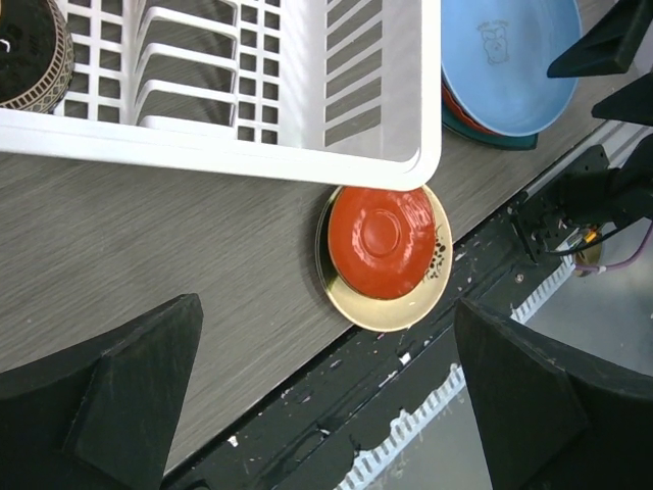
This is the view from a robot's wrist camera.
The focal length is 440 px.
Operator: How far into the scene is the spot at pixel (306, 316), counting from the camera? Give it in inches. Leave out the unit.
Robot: 15.2
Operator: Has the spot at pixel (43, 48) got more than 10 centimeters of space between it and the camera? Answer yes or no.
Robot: Yes
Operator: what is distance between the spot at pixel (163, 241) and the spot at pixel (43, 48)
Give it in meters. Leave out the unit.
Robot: 0.142
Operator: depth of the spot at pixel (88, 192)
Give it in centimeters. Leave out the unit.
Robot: 31.3
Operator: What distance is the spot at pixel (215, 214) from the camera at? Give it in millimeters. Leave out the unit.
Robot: 354
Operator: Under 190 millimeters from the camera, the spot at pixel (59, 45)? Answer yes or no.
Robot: No
